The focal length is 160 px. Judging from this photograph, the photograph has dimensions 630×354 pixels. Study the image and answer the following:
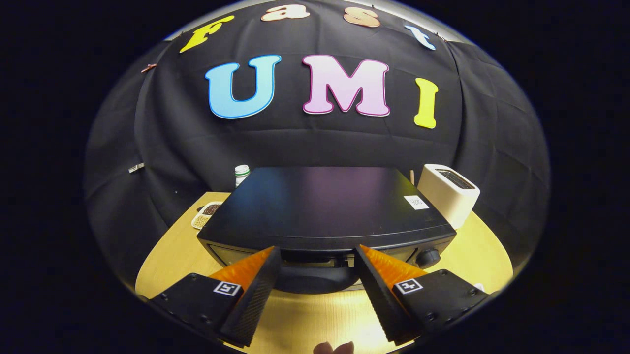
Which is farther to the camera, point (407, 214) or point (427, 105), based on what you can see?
point (427, 105)

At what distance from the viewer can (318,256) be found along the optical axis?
14.0 cm

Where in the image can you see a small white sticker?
[416, 202]

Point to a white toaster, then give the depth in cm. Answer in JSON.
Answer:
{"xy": [448, 194], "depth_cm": 34.2}

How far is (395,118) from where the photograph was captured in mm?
607

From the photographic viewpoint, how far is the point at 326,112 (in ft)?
1.908

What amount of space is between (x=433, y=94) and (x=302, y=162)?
792 millimetres

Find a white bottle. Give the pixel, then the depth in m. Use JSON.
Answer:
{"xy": [241, 174], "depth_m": 0.476}

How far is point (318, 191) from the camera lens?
0.748ft

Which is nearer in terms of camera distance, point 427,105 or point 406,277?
point 406,277

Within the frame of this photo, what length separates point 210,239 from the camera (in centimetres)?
13.7

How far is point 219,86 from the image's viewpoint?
457mm

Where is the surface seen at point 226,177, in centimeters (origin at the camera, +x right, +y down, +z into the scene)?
(-44.1, -3.1, 67.4)

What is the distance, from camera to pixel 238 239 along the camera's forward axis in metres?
0.143

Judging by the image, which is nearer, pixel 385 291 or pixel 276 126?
pixel 385 291

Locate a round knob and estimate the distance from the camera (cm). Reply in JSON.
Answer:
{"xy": [428, 256], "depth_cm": 14.2}

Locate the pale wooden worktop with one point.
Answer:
(172, 255)

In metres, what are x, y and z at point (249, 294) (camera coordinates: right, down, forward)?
(-0.041, 0.074, 0.064)

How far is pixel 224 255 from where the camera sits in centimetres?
15.0

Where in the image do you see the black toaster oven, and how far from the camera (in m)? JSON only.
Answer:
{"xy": [325, 206], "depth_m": 0.197}

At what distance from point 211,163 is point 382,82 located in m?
0.867

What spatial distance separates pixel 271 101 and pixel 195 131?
1.253ft

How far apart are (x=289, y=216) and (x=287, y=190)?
0.207ft
